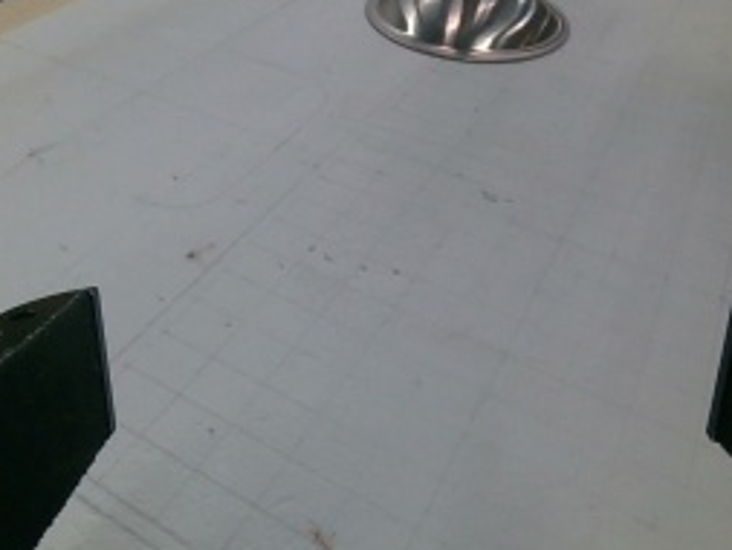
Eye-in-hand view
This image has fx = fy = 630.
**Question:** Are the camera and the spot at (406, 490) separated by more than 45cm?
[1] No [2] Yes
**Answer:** 1

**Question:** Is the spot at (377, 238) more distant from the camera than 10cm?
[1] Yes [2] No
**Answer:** 1

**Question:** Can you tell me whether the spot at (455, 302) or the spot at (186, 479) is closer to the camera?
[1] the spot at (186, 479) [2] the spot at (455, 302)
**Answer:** 1

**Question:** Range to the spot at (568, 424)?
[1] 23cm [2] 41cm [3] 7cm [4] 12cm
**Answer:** 1

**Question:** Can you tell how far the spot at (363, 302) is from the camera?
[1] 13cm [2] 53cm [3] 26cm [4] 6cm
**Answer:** 3

